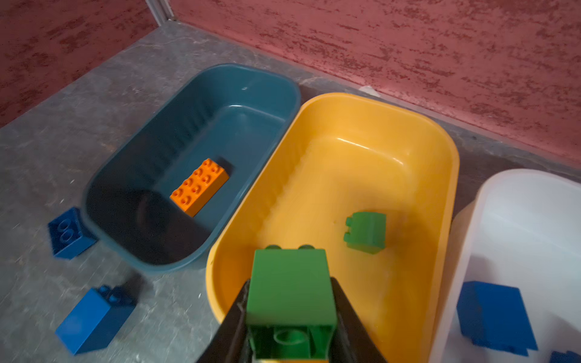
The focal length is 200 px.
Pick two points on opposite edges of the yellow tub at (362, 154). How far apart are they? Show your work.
Physical span ≈ 16.5 cm
Edge pixels: (244, 198), (446, 247)
Span in the image = √((446 - 244)² + (247 - 198)²) = 208 px
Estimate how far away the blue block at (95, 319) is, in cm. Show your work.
Physical span ≈ 4.4 cm
Edge pixels: (77, 304), (114, 335)
Span in the image = √((114 - 77)² + (335 - 304)²) = 48 px
Distance from the camera = focal length × physical span / span in the image = 200 × 4.4 / 48 = 18.3 cm
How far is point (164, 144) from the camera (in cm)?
27.3
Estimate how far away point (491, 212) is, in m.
0.21
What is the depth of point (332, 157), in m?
0.27
